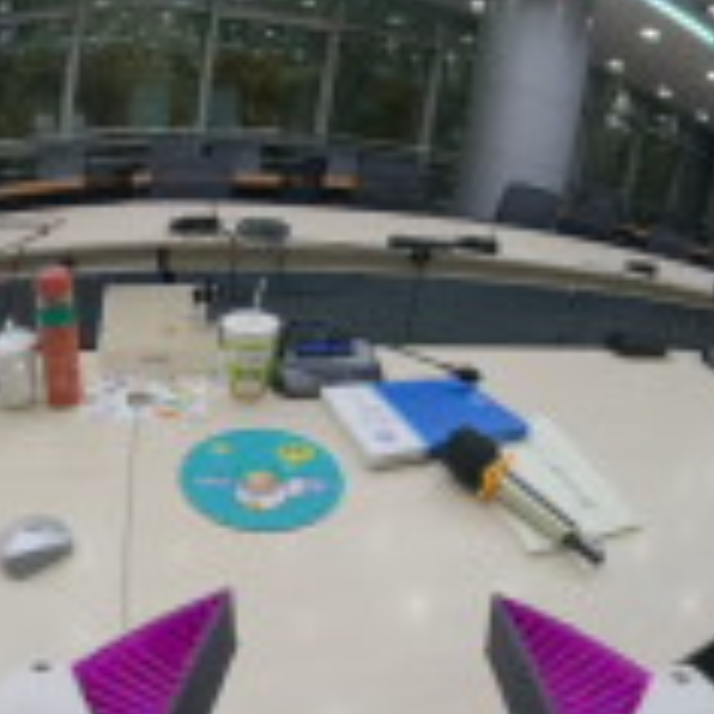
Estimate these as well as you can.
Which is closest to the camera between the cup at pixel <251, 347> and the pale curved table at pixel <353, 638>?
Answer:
The pale curved table.
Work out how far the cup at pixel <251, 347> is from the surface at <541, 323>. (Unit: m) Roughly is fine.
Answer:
2.7 m.
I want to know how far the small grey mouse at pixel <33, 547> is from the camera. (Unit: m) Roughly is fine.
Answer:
0.5 m.
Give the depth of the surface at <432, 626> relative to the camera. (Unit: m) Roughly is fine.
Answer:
0.5 m.
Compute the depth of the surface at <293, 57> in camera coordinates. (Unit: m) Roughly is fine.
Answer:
4.9 m.
